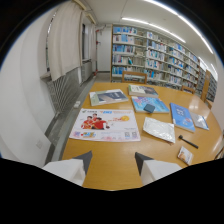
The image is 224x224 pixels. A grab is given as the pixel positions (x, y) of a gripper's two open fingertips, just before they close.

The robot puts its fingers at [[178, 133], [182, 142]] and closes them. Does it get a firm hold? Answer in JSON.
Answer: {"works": true}

